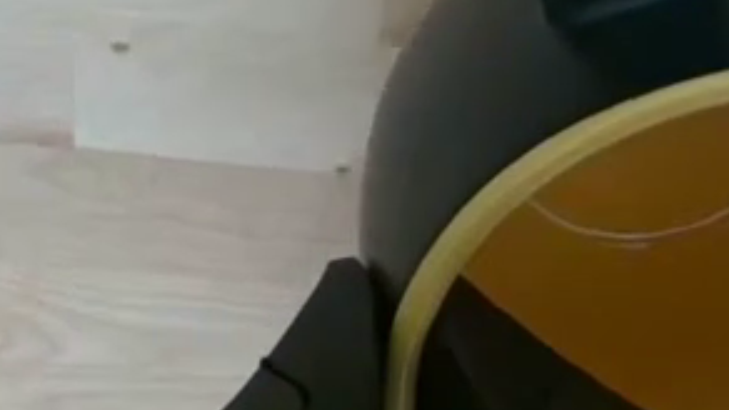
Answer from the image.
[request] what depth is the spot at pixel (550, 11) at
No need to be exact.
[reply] About 9 cm.
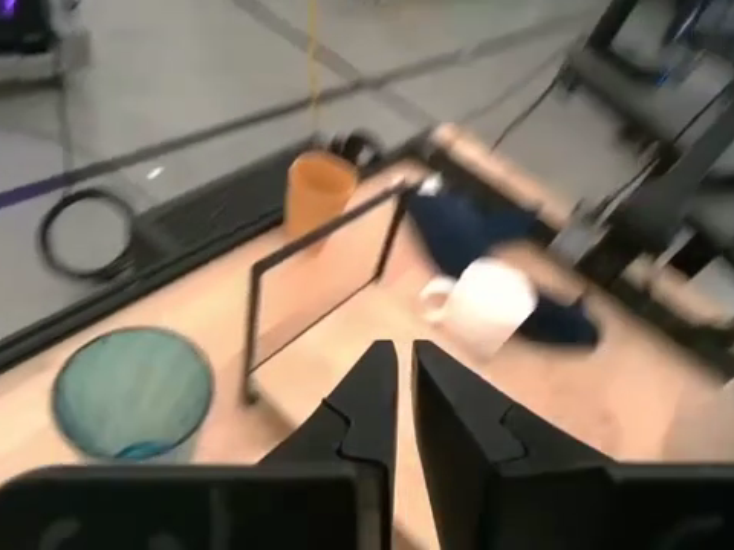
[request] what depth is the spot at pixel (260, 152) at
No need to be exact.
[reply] About 222 cm.
